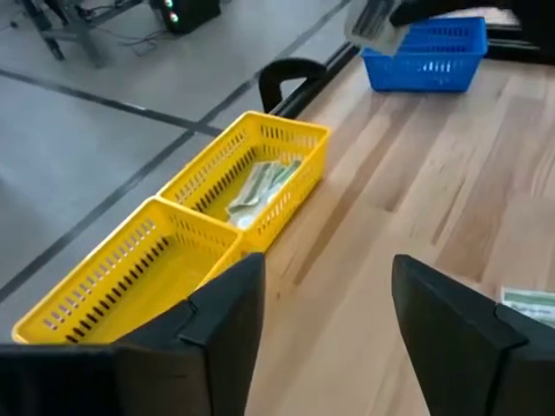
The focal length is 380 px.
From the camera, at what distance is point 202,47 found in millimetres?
2860

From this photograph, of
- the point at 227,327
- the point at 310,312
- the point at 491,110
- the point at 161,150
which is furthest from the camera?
the point at 161,150

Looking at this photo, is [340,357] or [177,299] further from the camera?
[177,299]

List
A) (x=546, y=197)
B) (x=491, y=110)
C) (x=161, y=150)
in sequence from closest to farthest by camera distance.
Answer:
(x=546, y=197), (x=491, y=110), (x=161, y=150)

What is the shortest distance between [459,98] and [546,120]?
102 mm

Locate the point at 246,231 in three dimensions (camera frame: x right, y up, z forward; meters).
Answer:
(-0.024, -0.019, 0.306)

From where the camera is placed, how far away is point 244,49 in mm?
2713

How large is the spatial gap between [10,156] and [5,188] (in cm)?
32.0

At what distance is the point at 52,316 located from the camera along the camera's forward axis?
0.300 meters

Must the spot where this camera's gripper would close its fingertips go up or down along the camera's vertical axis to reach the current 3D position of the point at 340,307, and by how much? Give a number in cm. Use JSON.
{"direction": "down", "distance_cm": 6.2}

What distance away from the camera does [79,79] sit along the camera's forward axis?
113.61 inches

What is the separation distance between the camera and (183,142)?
6.722 feet

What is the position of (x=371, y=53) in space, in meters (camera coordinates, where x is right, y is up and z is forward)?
(0.120, 0.196, 0.470)

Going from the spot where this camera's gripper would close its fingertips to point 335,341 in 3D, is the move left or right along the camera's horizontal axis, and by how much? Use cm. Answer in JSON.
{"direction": "right", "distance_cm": 2.8}

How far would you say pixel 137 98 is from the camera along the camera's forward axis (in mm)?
2501

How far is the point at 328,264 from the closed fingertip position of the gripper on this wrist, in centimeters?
23.0

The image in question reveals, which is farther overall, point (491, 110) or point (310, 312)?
point (491, 110)

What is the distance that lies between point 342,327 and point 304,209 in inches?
5.32

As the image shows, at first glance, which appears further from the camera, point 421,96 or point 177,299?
point 421,96

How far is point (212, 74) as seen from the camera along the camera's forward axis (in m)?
2.539

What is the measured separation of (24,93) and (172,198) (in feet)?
10.503

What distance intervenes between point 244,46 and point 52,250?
1859 mm

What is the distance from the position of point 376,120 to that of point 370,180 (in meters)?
0.111

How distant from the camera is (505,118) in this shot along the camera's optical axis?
0.419 meters

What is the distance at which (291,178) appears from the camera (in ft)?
1.124

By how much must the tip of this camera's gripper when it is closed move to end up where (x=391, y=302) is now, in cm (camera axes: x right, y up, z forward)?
(7.5, -5.6, 18.8)

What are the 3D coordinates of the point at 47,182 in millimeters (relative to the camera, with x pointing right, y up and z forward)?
(-1204, 136, 2043)
